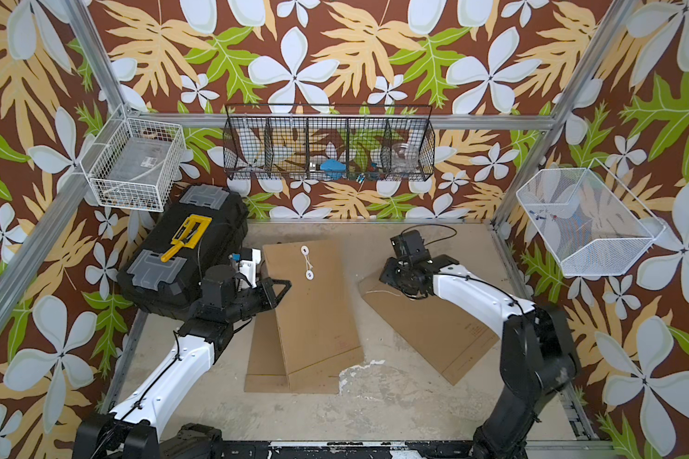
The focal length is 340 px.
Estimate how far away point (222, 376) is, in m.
0.88
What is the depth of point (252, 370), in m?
0.89
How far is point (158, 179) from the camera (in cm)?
78.2
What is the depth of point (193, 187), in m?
1.08
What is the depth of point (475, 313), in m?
0.58
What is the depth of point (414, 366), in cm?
90.1
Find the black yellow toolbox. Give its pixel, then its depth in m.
(178, 273), 0.866 m
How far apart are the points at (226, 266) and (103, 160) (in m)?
0.44
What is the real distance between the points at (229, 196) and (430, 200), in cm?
69.0
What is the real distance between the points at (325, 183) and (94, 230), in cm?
68.0
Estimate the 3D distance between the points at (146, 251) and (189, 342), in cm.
44.1
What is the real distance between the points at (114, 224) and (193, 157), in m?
0.31
